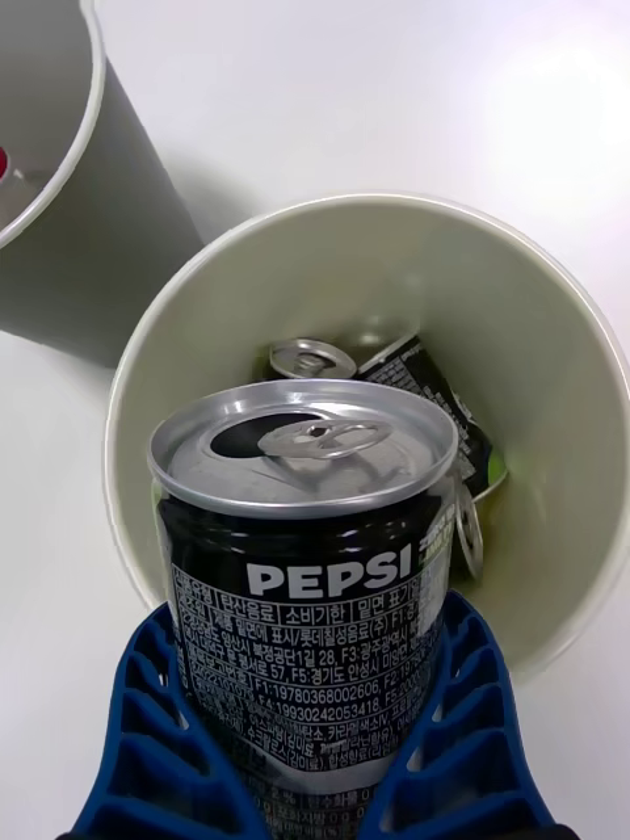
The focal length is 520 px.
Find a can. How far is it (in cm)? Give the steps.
Pixel: (294, 357)
Opposite edges: (268, 358), (351, 358)
Span in pixels = 351 - 268 = 83 px
Physical span: about 5.0 cm
Depth = focal length * physical span / span in pixels = 520 * 5.0 / 83 = 31.3 cm
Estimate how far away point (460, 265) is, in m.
0.235
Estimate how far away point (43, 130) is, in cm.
33.8
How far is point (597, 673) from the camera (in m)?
0.374
